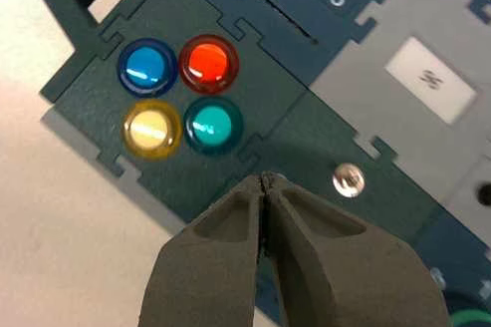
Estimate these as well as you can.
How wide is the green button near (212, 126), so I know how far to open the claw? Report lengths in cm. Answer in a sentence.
The green button near (212, 126) is approximately 3 cm in width.
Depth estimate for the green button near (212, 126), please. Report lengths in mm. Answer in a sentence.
The distance between the lens and the green button near (212, 126) is 225 mm.
